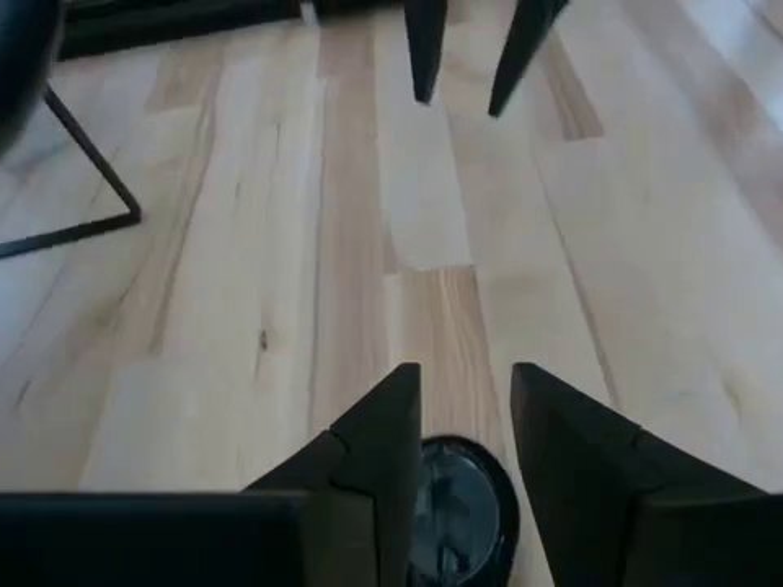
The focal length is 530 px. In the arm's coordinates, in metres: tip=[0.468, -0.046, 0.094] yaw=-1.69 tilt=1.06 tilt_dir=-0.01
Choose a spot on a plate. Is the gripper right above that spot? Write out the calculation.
Plate: at (451, 491)
Going straight down, the gripper lands at: (502, 526)
Gap right in the image: about -0.017 m
Gap up in the image: about 0.012 m
Image right, in the arm's axes = (cos(yaw), sin(yaw)) = (cos(-1.69), sin(-1.69)) = (-0.119, -0.993)
Image up, in the arm's axes = (-sin(yaw), cos(yaw)) = (0.993, -0.119)
Move = gap right * image right + gap up * image up = -0.017 * (-0.119, -0.993) + 0.012 * (0.993, -0.119) = (0.014, 0.015) m
Target = tip + move = (0.468, -0.046) + (0.014, 0.015) = (0.482, -0.031) m
Distance to move = sqrt(0.014^2 + 0.015^2) = 0.021 m
Lined up (within 0.02 m)? 0.021 >= 0.02, so no
